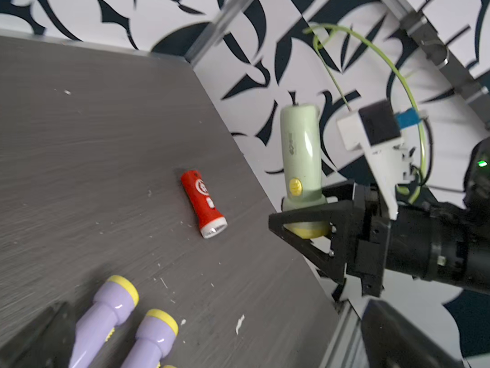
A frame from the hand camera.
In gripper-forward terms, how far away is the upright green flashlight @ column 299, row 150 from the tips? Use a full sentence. The axial distance from the jaws to the upright green flashlight @ column 299, row 150 is 19 centimetres.
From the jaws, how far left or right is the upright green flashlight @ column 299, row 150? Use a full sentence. Centering the tool tip on the upright green flashlight @ column 299, row 150 calls for a sideways translation of 8 centimetres to the right.
